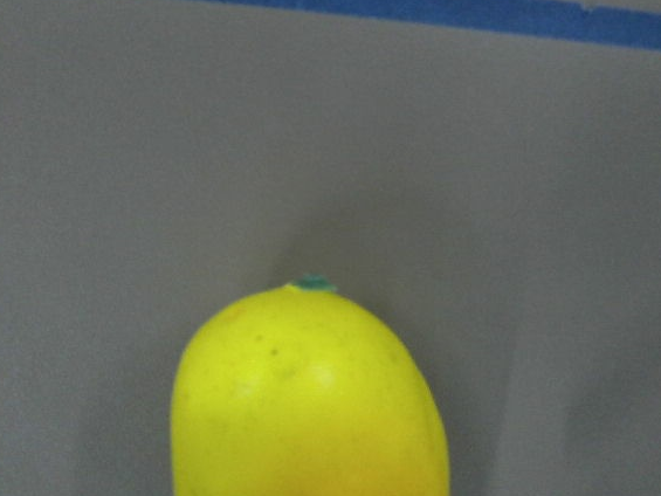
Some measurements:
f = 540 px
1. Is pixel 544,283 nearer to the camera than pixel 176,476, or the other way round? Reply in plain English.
Pixel 176,476.
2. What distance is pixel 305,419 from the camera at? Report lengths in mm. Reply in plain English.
112 mm or so.
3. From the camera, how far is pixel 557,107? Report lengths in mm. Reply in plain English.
161 mm, roughly.
